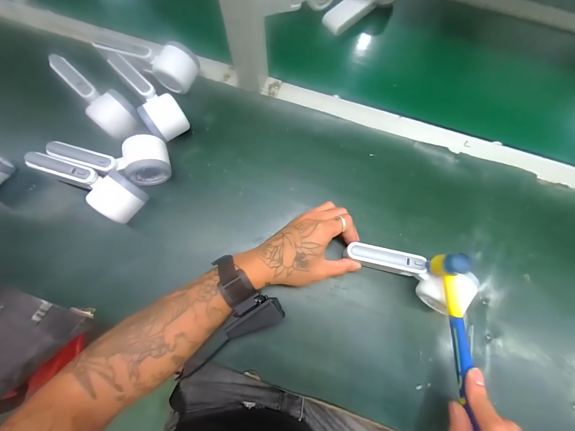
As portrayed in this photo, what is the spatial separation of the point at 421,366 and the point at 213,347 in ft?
0.885

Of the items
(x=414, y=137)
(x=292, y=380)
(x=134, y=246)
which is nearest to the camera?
(x=292, y=380)

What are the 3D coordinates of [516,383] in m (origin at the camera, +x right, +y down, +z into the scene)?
(0.292, 0.215, 0.345)

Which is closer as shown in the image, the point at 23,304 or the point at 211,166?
the point at 211,166

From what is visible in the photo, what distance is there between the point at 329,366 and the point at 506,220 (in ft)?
1.096

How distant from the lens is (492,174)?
0.413 metres

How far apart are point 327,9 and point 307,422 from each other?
0.709 meters

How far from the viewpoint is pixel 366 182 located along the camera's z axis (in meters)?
0.417

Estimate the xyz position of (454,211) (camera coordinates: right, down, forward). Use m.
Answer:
(0.250, -0.006, 0.403)

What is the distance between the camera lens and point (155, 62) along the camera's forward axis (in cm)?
40.8

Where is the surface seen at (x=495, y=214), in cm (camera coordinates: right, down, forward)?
(30.8, -0.1, 40.1)

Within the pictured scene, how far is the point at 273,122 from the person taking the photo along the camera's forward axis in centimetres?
42.9

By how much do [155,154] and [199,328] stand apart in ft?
0.801

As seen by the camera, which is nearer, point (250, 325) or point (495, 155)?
point (250, 325)

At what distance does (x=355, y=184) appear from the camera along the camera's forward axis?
41.7 centimetres

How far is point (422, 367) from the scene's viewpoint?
351mm

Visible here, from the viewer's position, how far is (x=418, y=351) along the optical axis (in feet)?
1.171

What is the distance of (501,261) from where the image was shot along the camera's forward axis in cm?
39.0

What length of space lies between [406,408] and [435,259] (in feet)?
0.634

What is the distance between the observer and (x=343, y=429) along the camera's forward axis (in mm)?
449

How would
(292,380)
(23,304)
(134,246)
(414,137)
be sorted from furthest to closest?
(23,304) > (414,137) > (134,246) > (292,380)

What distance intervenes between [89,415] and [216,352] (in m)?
0.131

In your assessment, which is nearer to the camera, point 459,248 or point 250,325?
point 250,325
